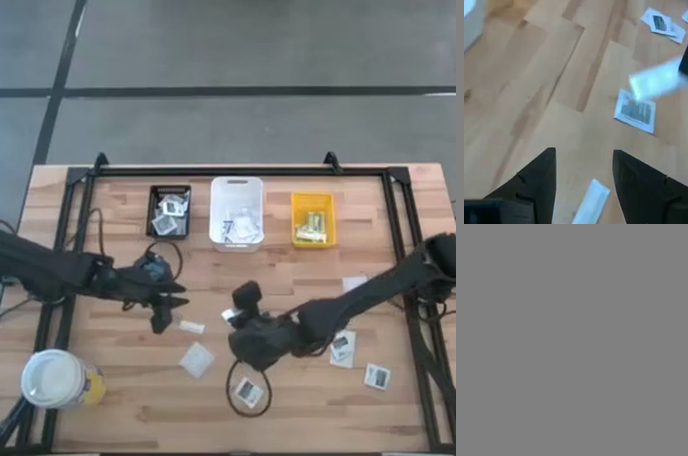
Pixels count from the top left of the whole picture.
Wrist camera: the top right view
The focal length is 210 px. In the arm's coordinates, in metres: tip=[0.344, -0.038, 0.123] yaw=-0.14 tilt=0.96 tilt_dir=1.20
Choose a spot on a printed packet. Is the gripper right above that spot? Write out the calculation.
Printed packet: pixel (636, 112)
Going straight down, the gripper lands at: (541, 204)
Gap right in the image ≈ 0.117 m
Gap up in the image ≈ 0.122 m
Image right, in the arm's axes = (cos(yaw), sin(yaw)) = (cos(-0.14), sin(-0.14)) = (0.990, -0.140)
Image up, in the arm's axes = (-sin(yaw), cos(yaw)) = (0.140, 0.990)
Move = gap right × image right + gap up × image up = 0.117 × (0.990, -0.140) + 0.122 × (0.140, 0.990) = (0.133, 0.104) m
Goal = tip + move = (0.344, -0.038) + (0.133, 0.104) = (0.477, 0.066) m
Length of the move = √(0.133² + 0.104²) = 0.169 m
Lined up (within 0.02 m)? 0.169 ≥ 0.02, so no
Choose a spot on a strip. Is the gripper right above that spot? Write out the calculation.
Strip: pixel (589, 206)
Going straight down, the gripper lands at: (541, 204)
Gap right in the image ≈ 0.047 m
Gap up in the image ≈ 0.001 m
Image right, in the arm's axes = (cos(yaw), sin(yaw)) = (cos(-0.14), sin(-0.14)) = (0.990, -0.140)
Image up, in the arm's axes = (-sin(yaw), cos(yaw)) = (0.140, 0.990)
Move = gap right × image right + gap up × image up = 0.047 × (0.990, -0.140) + 0.001 × (0.140, 0.990) = (0.047, -0.006) m
Goal = tip + move = (0.344, -0.038) + (0.047, -0.006) = (0.391, -0.044) m
Length of the move = √(0.047² + (-0.006)²) = 0.047 m
Lined up (within 0.02 m)? 0.047 ≥ 0.02, so no
